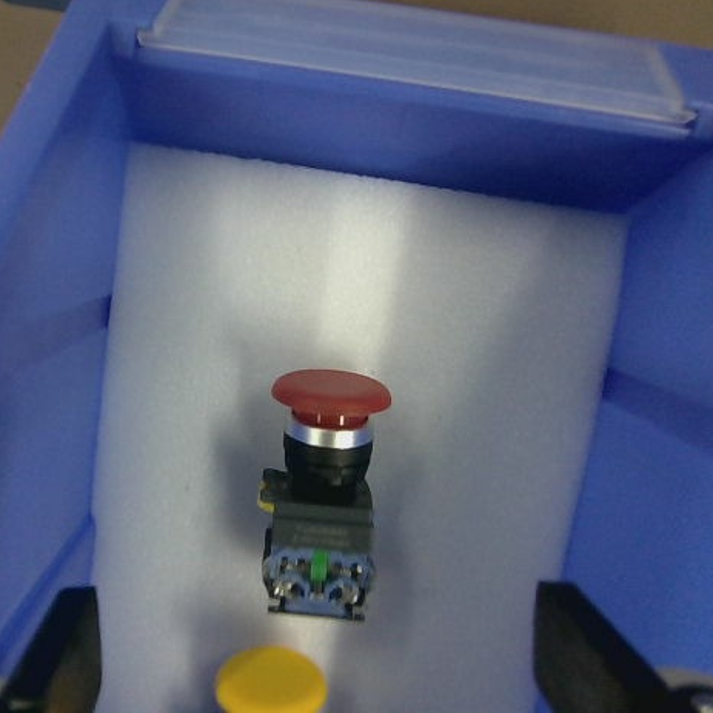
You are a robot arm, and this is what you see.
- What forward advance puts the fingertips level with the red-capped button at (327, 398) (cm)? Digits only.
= 6.5
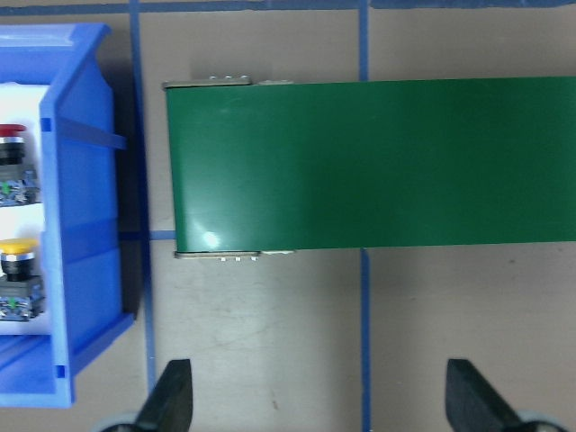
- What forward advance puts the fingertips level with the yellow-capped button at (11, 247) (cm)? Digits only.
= 23.8
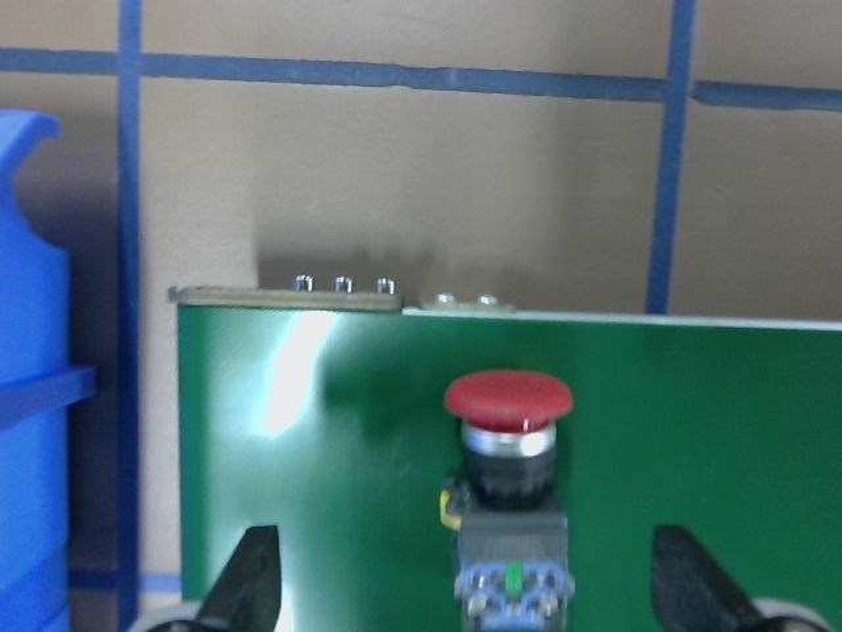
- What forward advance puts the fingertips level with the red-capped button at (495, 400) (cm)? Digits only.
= 4.7
